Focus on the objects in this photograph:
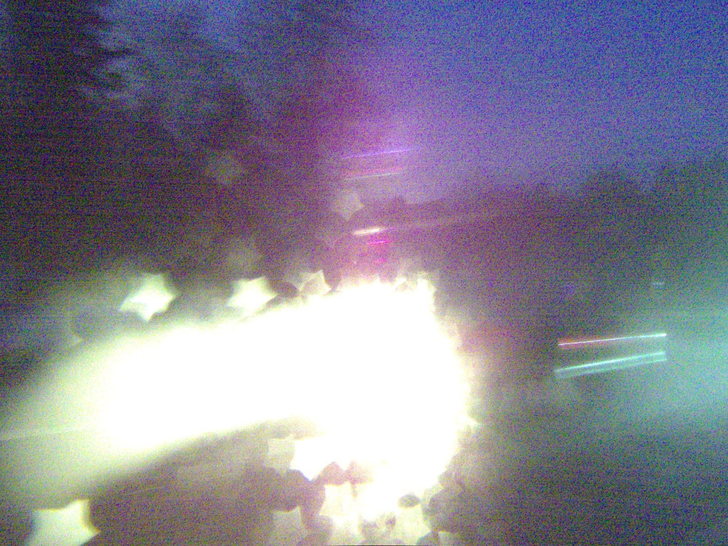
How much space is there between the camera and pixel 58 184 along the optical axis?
15310mm

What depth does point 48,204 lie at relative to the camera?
1362cm

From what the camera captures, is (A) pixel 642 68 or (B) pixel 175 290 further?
(B) pixel 175 290

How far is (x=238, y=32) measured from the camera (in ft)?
3.97

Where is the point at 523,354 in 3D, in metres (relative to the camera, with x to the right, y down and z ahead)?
(1.33, 0.65, 3.65)

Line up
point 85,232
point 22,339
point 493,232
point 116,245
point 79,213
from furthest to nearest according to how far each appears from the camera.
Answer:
point 493,232 → point 85,232 → point 116,245 → point 79,213 → point 22,339

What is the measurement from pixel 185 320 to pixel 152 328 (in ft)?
5.91

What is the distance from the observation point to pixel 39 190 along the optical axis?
13.3 meters

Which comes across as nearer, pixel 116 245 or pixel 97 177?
pixel 116 245

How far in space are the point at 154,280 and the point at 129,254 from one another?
182cm

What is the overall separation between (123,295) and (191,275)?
97.8 inches

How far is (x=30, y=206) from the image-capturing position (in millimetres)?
13543

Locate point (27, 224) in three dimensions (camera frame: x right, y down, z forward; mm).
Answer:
(-10137, -1399, 13974)

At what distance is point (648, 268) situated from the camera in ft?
141

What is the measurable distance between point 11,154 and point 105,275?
236 inches

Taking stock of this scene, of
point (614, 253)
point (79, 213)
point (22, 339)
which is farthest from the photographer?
point (614, 253)

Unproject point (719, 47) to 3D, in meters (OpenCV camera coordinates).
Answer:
(0.99, -0.60, 1.21)

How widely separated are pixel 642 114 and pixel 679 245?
53.1m

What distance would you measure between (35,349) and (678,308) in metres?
21.2

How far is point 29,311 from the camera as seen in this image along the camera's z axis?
38.2 feet

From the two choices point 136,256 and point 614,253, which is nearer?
point 136,256

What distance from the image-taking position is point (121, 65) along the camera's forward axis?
1357mm

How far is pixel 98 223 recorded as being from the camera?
13.2 metres
